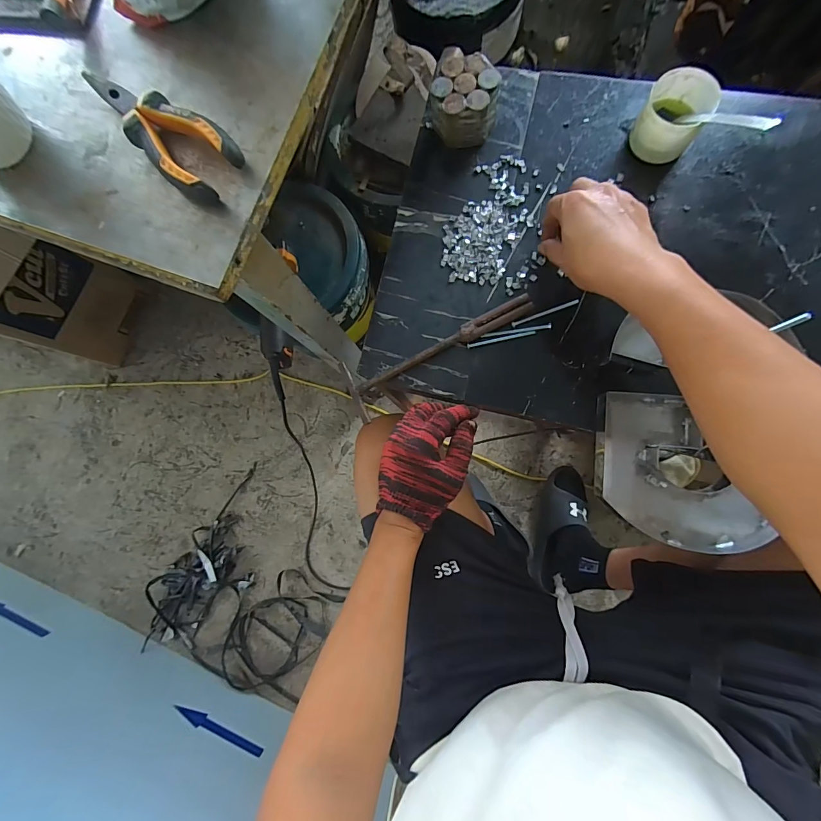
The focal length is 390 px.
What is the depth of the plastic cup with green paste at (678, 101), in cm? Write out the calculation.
Edges: (705, 70), (638, 159)
Physical span across the view ≈ 11.9 cm
Apparent span = √((705 − 638)² + (159 − 70)²) = 111 px
Distance = focal length × physical span ÷ apparent span = 390 × 11.9 ÷ 111 = 41.8 cm
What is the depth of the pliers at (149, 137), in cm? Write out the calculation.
Edges: (88, 84), (215, 190)
Physical span across the view ≈ 12.6 cm
Apparent span = √((215 − 88)² + (190 − 84)²) = 165 px
Distance = focal length × physical span ÷ apparent span = 390 × 12.6 ÷ 165 = 29.8 cm
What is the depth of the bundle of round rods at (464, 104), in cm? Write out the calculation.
Edges: (457, 47), (457, 148)
Physical span across the view ≈ 11.6 cm
Apparent span = 148 − 47 = 101 px
Distance = focal length × physical span ÷ apparent span = 390 × 11.6 ÷ 101 = 44.8 cm
